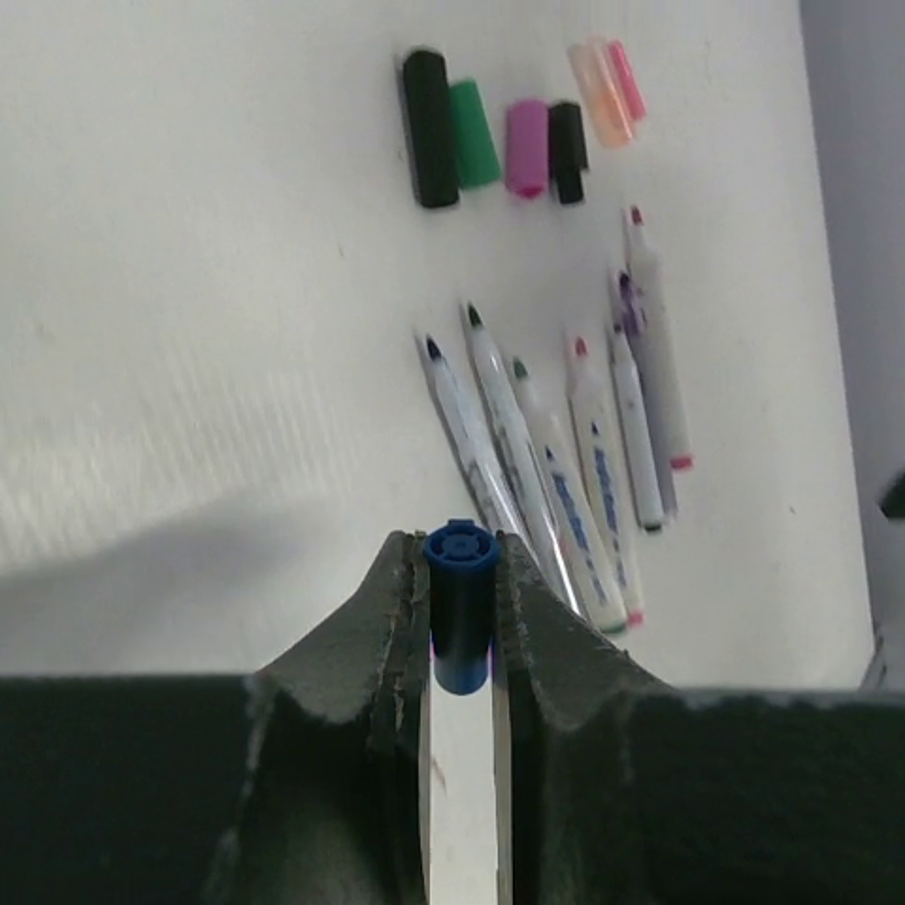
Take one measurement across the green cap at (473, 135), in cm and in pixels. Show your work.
Real size ≈ 3.0 cm
Opposite edges: (466, 79), (481, 186)
Apparent size = √((481 − 466)² + (186 − 79)²) = 108 px
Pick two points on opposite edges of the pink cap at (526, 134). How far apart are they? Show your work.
Real size ≈ 3.2 cm
Opposite edges: (526, 100), (526, 198)
Apparent size = 198 − 100 = 98 px
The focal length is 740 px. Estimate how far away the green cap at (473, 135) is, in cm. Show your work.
Distance from the camera = focal length × real size ÷ apparent size = 740 × 3.0 ÷ 108 = 20.6 cm
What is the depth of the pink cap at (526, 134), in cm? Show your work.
Distance from the camera = focal length × real size ÷ apparent size = 740 × 3.2 ÷ 98 = 24.2 cm
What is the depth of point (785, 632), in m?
0.441
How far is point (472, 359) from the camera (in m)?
0.227
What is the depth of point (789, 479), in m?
0.455
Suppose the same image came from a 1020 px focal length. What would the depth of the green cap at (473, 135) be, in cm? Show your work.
Distance from the camera = focal length × real size ÷ apparent size = 1020 × 3.0 ÷ 108 = 28.3 cm
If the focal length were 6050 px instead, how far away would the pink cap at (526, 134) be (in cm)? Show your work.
Distance from the camera = focal length × real size ÷ apparent size = 6050 × 3.2 ÷ 98 = 197.6 cm
